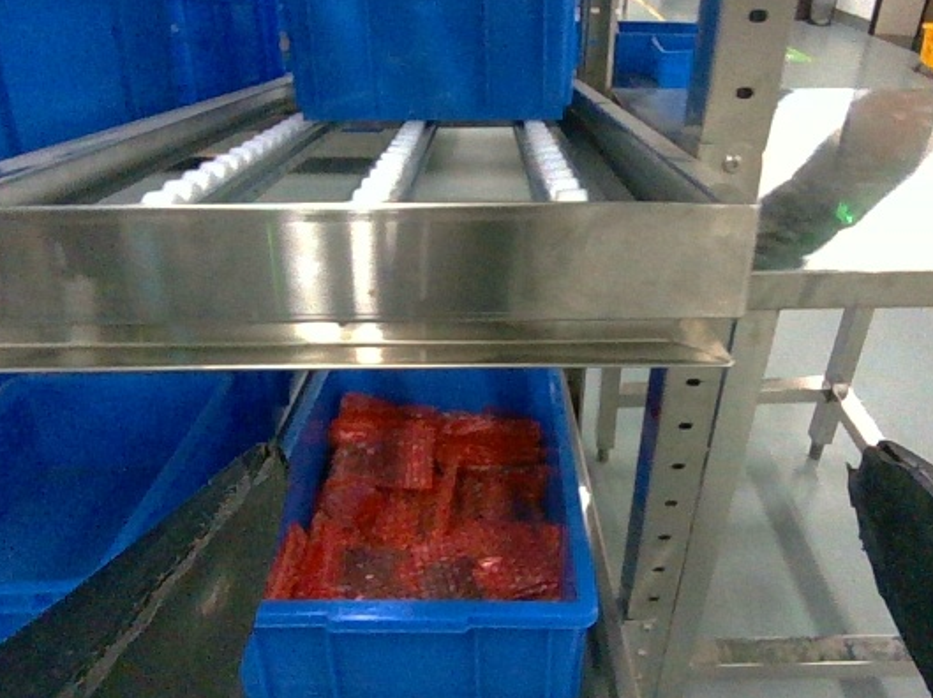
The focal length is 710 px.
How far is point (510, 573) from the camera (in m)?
0.746
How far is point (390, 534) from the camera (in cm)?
81.0
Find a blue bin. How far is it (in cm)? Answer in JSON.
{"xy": [443, 43], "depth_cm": 80.3}
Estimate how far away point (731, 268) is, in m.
0.392
